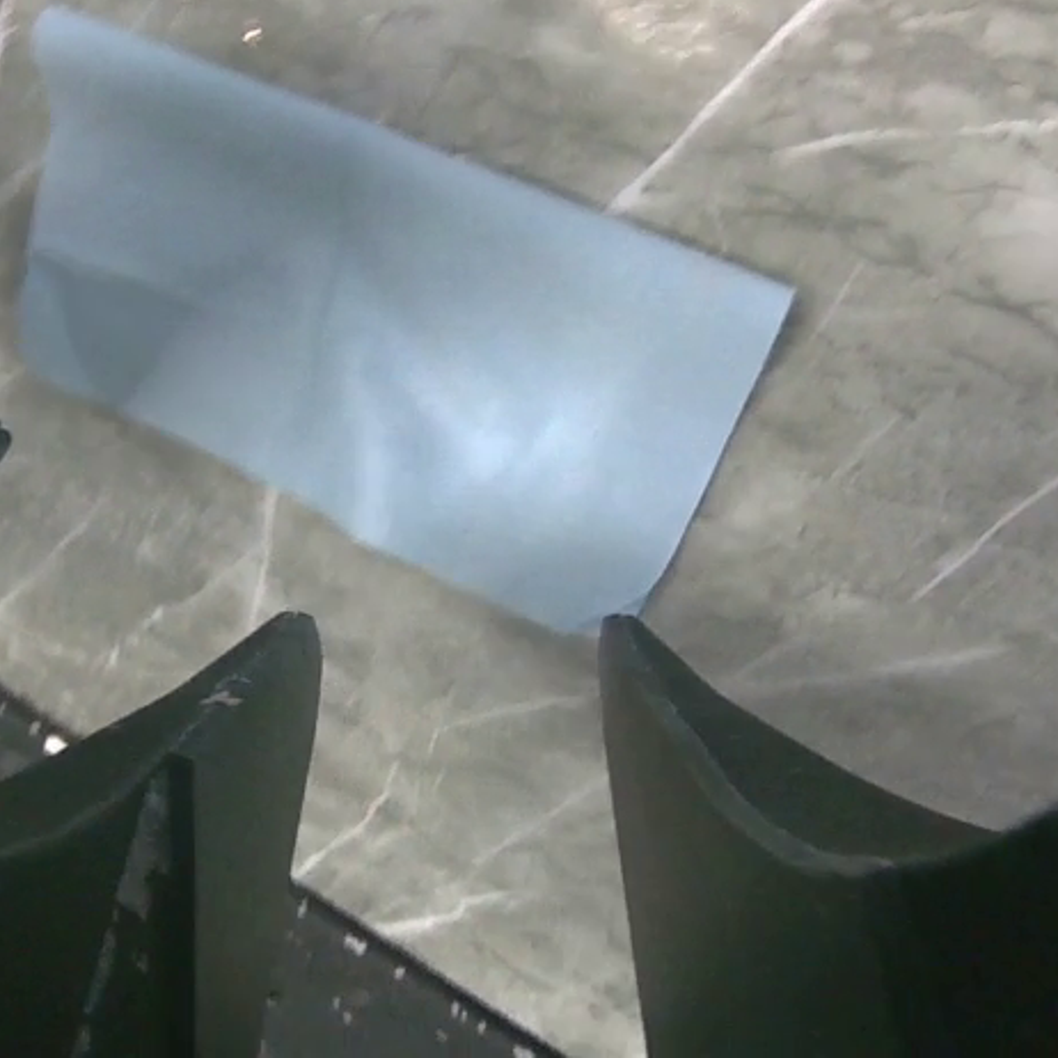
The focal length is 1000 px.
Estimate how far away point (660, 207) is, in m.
0.154
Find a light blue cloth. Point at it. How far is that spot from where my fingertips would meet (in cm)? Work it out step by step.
Where the fingertips would meet: at (451, 629), depth ≈ 14.9 cm
Light blue cloth: at (461, 358), depth ≈ 17.0 cm
Forward = object depth - fingertip depth = 17.0 - 14.9 = 2.1 cm
Right of the fingertips ≈ 0.1 cm
Down from the fingertips ≈ -4.4 cm
Distance = sqrt(forward^2 + right^2 + down^2) = sqrt(2.1^2 + 0.1^2 + (-4.4)^2) = 4.9 cm
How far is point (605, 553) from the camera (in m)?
0.171
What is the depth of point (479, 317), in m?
0.167
